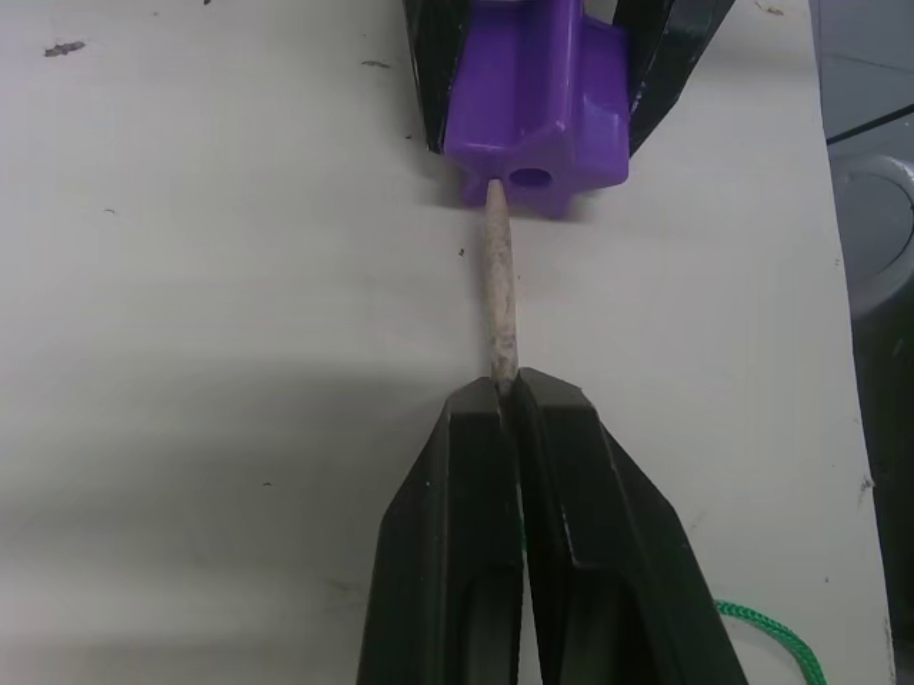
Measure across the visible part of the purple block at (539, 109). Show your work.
Real size ≈ 3.2 cm
Endpoints: (450, 109), (627, 109)
Size in the image = 627 − 450 = 177 px
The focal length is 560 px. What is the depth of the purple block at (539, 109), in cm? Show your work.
Depth = focal length × real size / size in the image = 560 × 3.2 / 177 = 10.1 cm
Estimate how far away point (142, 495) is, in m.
0.10
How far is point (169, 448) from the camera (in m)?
0.10
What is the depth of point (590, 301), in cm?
11.2
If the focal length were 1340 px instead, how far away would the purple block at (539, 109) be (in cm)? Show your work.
Depth = focal length × real size / size in the image = 1340 × 3.2 / 177 = 24.2 cm
